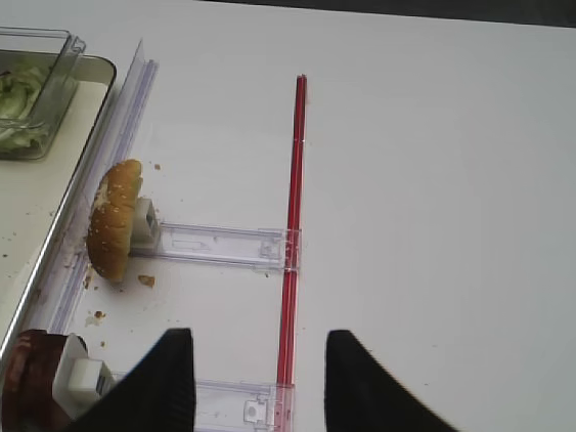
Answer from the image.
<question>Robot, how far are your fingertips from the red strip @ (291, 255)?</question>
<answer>28.8 cm</answer>
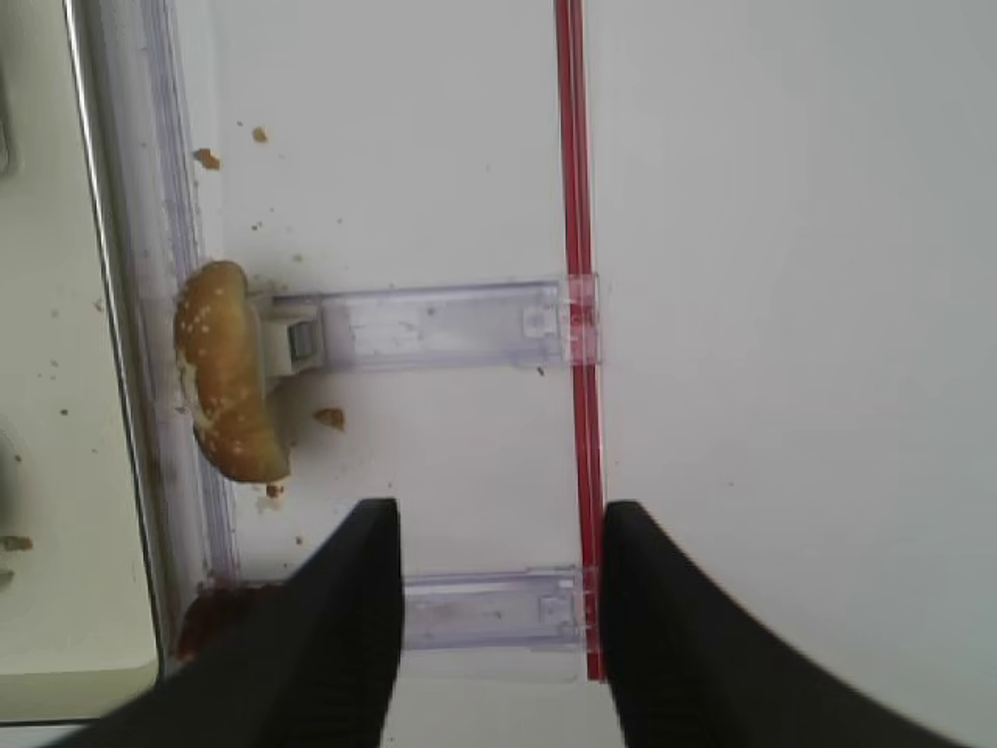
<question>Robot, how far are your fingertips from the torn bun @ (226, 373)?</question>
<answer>15.8 cm</answer>
